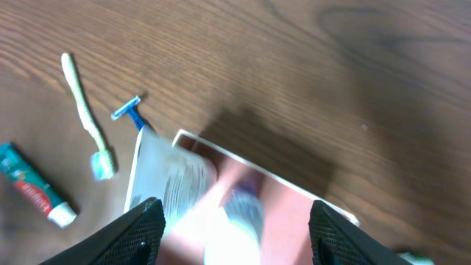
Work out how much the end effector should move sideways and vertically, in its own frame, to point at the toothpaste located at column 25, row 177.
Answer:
27.8 centimetres left and 11.6 centimetres down
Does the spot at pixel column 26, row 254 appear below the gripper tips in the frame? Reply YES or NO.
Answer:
YES
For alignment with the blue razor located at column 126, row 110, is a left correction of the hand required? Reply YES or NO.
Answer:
YES
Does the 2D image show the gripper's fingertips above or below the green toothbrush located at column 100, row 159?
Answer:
below
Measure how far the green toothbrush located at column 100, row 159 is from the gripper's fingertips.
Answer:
around 28.5 centimetres
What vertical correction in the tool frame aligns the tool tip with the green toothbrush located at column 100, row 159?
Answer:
9.5 centimetres down
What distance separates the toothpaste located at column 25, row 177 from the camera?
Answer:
around 31.5 centimetres
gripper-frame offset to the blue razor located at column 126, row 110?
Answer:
14.8 centimetres left, 3.8 centimetres down and 23.7 centimetres forward
